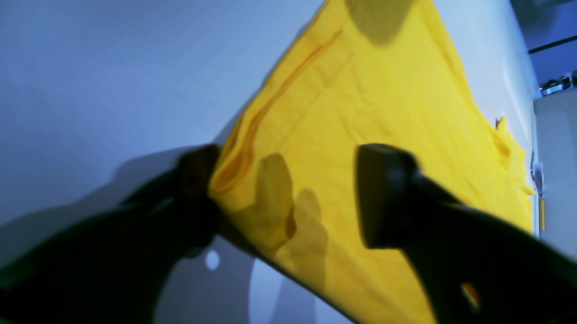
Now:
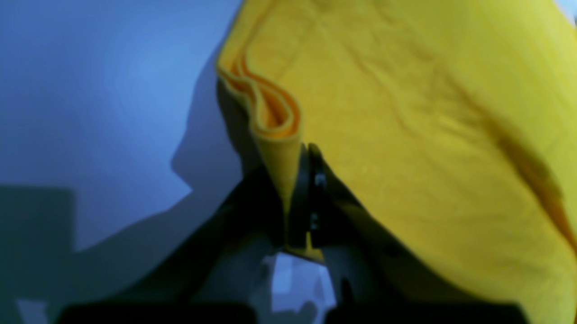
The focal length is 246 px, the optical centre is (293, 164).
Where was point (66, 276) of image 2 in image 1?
out of view
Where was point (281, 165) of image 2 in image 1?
moved
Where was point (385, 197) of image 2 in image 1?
out of view
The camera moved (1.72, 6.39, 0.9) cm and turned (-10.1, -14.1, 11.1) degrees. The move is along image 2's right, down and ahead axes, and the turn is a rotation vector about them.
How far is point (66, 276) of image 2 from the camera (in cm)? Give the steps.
In image 1: out of view, so can't triangulate
Depth ≈ 9.6 cm
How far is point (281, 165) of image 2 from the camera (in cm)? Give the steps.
In image 1: it moved, so can't triangulate
Depth ≈ 9.3 cm
